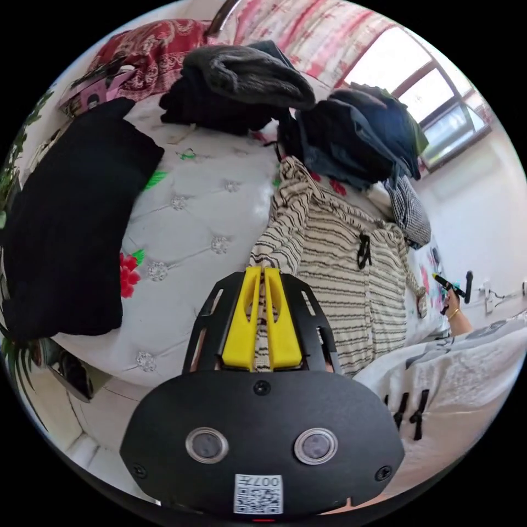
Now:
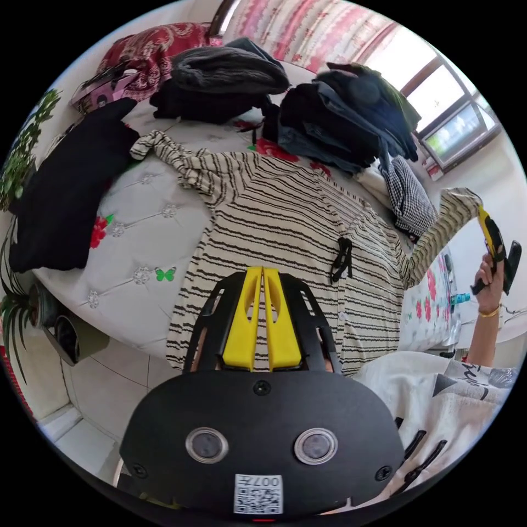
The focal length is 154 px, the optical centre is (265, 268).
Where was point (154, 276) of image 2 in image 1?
hidden
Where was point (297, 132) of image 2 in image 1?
[321, 152]
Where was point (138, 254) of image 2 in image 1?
[197, 300]
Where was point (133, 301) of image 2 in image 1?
hidden
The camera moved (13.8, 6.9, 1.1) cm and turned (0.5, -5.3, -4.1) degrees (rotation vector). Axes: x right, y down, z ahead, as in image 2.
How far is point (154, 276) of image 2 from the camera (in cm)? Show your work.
Same point in image 1: hidden, so can't triangulate
Depth ≈ 21.9 cm
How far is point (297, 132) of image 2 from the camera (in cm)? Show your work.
Same point in image 1: (321, 152)
Lens distortion: too large to triangulate
Depth ≈ 35.0 cm
